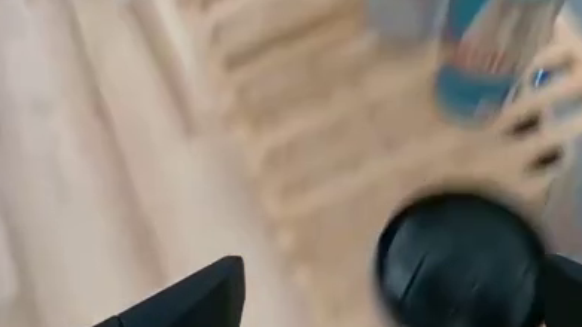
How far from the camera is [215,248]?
493 millimetres

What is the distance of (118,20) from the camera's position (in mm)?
607

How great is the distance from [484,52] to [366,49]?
11.7cm

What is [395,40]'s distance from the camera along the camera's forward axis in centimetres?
34.3

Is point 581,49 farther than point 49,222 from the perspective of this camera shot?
No

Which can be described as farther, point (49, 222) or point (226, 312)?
point (49, 222)

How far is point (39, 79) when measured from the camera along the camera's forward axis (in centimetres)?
59.7

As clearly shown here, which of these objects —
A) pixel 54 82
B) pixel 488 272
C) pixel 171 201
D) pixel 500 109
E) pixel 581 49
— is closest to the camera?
pixel 488 272

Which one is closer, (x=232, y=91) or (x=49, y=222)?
(x=232, y=91)

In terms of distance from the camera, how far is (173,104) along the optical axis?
556 mm

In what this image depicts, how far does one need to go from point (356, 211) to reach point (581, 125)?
159 millimetres

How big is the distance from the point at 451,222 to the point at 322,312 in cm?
16.8

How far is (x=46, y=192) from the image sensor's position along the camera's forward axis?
54.6 centimetres

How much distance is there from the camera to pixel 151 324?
73 millimetres

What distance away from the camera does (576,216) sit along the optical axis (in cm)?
21.8

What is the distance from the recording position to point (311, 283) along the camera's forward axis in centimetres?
30.1

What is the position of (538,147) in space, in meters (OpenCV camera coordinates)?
(0.162, -0.011, 0.301)

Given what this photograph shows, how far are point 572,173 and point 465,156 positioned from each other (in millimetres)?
88

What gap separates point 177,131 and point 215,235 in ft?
0.411

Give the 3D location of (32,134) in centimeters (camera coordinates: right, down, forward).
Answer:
(-28.4, -3.1, 57.4)

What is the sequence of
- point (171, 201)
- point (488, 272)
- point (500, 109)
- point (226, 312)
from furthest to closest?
point (171, 201) → point (500, 109) → point (488, 272) → point (226, 312)

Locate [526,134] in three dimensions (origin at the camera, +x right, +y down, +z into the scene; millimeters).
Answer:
(158, -20, 309)

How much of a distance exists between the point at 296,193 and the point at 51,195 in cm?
34.0
